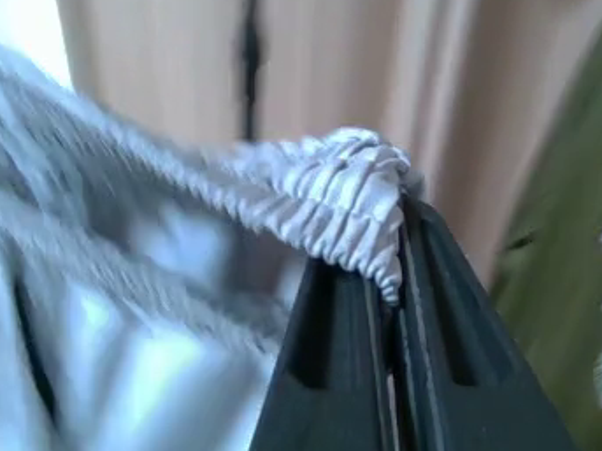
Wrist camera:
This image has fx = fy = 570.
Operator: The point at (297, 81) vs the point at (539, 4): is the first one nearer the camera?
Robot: no
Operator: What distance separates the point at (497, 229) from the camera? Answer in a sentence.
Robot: It's 696 millimeters away.
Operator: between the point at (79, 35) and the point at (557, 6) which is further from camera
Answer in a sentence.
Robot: The point at (79, 35), it's more distant.
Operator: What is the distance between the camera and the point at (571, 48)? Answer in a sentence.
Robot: The depth is 531 millimeters.
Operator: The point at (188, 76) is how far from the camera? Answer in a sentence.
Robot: The point at (188, 76) sits about 947 millimeters away.
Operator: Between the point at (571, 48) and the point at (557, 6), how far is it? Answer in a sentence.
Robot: That's roughly 43 millimeters.
